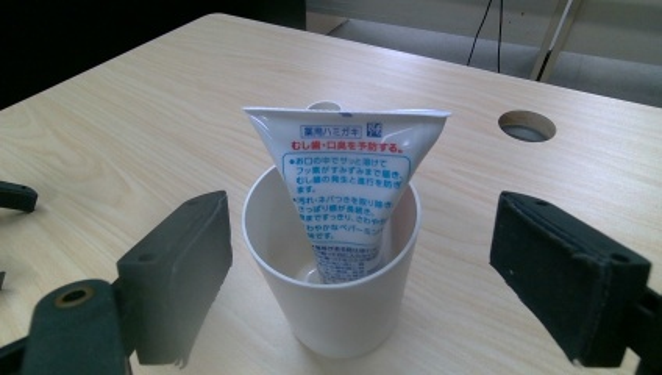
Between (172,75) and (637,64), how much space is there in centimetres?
146.5

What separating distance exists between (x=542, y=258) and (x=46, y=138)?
479 millimetres

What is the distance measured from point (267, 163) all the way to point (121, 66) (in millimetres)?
339

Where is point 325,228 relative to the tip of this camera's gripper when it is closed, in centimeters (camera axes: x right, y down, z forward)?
(-1.1, 0.8, 0.6)

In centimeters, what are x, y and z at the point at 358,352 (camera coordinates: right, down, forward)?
(1.5, 9.0, 18.5)

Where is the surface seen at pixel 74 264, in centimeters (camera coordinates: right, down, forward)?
(-19.4, 5.9, 25.4)

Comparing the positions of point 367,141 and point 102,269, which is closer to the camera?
point 367,141

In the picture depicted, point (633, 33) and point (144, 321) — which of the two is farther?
point (633, 33)

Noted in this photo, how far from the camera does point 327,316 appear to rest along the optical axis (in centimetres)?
14.3

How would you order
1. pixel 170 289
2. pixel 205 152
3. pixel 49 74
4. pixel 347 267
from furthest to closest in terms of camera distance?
pixel 49 74
pixel 205 152
pixel 347 267
pixel 170 289

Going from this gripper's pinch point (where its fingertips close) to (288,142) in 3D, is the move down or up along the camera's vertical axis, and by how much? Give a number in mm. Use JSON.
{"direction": "up", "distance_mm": 21}

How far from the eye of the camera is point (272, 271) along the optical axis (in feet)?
0.410

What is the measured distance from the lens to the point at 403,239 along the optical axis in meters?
0.156

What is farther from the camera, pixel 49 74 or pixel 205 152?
pixel 49 74

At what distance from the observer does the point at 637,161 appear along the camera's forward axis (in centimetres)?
27.8

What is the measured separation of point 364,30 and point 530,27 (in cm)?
71.3

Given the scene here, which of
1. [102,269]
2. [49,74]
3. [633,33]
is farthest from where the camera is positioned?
[633,33]

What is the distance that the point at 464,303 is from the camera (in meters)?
0.210

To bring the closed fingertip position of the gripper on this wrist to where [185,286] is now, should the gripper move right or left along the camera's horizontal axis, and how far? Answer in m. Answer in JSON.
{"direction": "left", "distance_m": 0.039}

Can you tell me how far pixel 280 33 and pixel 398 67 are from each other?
210 millimetres

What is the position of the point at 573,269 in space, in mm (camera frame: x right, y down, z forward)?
(50, 17, 69)

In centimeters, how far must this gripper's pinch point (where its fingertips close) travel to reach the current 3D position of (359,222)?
0.6

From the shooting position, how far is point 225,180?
0.303 metres

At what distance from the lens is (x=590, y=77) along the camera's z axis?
4.084 ft

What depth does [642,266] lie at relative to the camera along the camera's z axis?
0.202 feet

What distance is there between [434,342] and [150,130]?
1.127ft

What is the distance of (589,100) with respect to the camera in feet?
1.109
